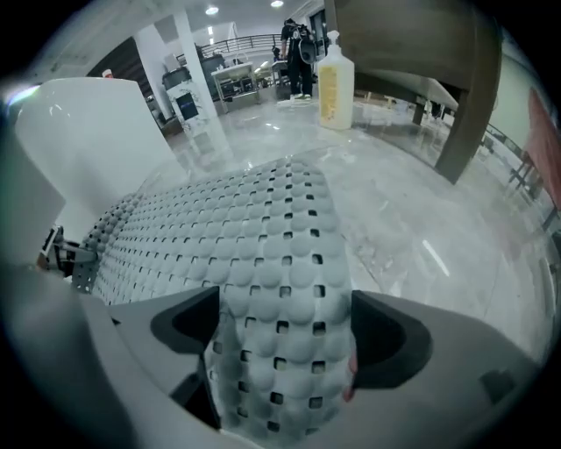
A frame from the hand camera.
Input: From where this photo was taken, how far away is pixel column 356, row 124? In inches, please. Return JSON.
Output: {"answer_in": 15.3}
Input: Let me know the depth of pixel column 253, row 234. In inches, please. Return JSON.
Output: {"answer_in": 5.9}
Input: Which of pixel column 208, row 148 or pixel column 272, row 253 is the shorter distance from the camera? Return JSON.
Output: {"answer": "pixel column 272, row 253"}
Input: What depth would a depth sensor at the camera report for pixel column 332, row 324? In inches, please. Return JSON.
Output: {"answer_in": 3.4}
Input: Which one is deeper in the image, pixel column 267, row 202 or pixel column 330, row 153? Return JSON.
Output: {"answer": "pixel column 330, row 153"}
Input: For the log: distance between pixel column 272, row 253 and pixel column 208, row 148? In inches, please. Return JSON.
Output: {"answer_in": 20.8}
